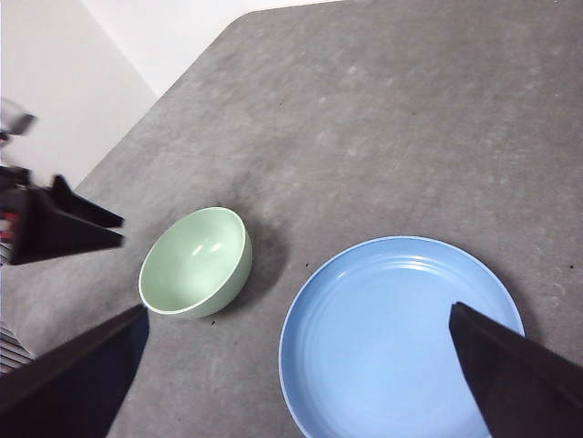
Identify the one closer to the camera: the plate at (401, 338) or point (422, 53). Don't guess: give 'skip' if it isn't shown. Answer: plate at (401, 338)
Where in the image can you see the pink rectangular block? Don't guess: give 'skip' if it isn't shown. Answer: skip
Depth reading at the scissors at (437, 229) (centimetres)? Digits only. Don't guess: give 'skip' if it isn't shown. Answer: skip
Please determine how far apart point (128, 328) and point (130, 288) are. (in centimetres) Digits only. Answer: 47.5
